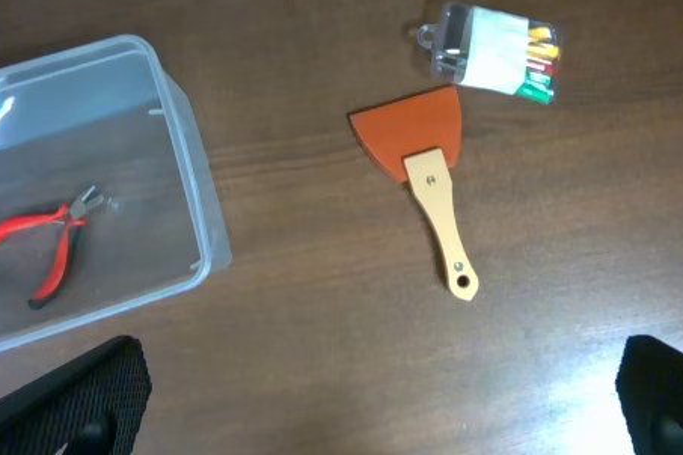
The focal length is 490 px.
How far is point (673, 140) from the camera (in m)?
0.442
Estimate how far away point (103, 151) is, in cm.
43.4
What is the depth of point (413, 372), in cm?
41.2
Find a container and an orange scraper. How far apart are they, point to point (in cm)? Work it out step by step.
Container: at (70, 122), depth ≈ 43.0 cm
Orange scraper: at (407, 130), depth ≈ 43.3 cm
Difference across the image ≈ 29.9 cm
Depth difference = 43.3 − 43.0 = 0.3 cm
Distance = √(difference across the image² + depth difference²) = √(29.9² + 0.3²) = 29.9 cm
